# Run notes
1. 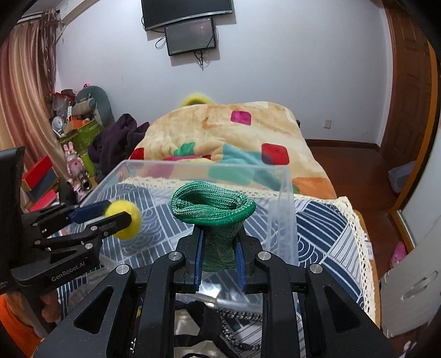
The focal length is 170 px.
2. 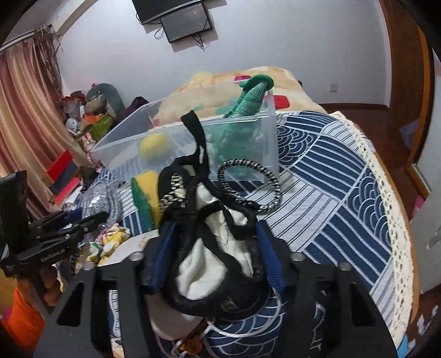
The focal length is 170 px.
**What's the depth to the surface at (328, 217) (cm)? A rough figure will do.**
11

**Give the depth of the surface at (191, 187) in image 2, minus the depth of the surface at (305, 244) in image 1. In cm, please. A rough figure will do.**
-6

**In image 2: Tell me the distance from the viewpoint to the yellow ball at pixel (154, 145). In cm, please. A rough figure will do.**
16

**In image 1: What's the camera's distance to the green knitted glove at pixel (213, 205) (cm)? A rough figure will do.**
10

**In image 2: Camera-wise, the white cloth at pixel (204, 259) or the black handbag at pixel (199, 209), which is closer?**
white cloth

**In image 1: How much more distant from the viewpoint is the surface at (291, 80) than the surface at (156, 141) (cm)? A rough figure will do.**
52

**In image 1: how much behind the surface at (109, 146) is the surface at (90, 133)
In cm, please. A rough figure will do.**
58

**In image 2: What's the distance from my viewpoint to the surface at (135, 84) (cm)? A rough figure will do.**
137

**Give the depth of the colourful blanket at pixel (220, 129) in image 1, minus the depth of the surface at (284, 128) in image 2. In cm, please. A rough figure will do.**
36

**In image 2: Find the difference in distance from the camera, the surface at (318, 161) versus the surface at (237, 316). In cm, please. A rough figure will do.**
7

